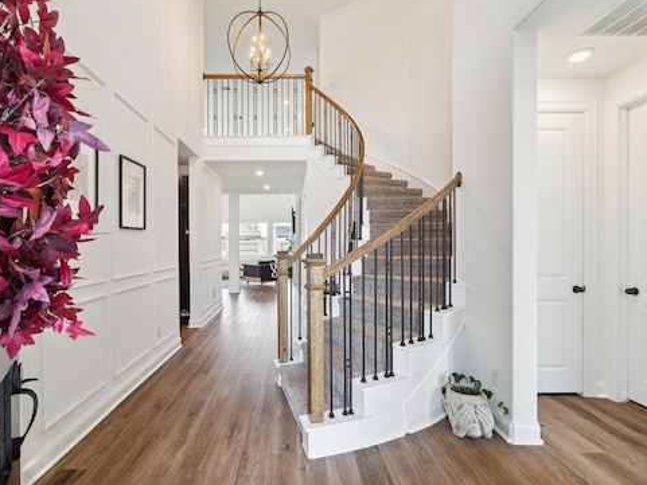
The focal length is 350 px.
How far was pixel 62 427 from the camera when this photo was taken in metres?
2.01

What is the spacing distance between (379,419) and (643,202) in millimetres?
2588

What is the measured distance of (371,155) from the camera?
20.4 feet

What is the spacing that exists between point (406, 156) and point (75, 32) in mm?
4497

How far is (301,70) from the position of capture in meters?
9.13

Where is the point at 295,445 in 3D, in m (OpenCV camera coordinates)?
(-0.19, 1.27, 2.18)

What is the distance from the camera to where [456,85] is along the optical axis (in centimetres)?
304

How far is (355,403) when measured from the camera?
2.36 meters

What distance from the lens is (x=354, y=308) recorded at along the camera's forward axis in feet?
11.2

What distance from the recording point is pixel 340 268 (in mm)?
2244

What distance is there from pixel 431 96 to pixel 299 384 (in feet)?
13.8

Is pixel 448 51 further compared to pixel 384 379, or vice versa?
pixel 448 51

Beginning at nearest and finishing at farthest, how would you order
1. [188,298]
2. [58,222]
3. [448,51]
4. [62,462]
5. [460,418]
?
1. [58,222]
2. [62,462]
3. [460,418]
4. [448,51]
5. [188,298]

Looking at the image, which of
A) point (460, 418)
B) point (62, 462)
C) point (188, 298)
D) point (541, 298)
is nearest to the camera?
point (62, 462)

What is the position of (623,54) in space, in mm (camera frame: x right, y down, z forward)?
(2116, -1339, 2745)

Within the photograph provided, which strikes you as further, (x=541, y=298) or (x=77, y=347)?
(x=541, y=298)

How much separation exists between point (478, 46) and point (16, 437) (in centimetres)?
340

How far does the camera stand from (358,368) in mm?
2659

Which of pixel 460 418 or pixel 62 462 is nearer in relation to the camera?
pixel 62 462

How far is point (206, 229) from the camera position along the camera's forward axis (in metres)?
6.08

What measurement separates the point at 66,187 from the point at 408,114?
5.56 m

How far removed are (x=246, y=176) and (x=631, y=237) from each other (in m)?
6.13

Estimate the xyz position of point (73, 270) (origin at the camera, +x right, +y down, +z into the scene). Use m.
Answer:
(-0.51, 0.06, 0.67)
